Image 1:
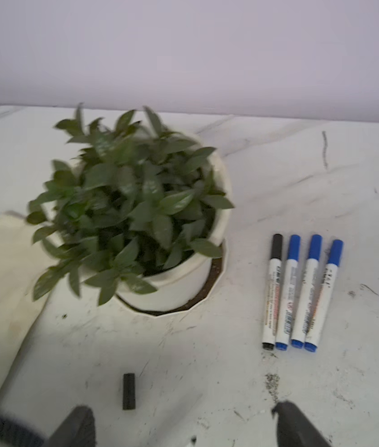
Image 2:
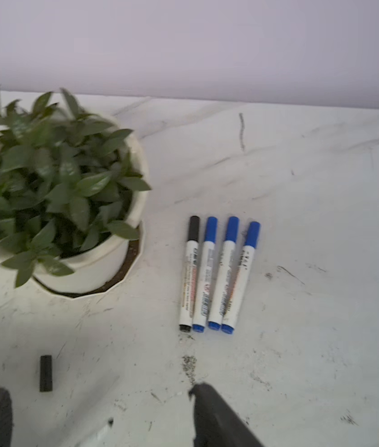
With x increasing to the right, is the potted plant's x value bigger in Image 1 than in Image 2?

yes

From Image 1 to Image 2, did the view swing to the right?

yes

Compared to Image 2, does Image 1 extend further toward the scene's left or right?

left

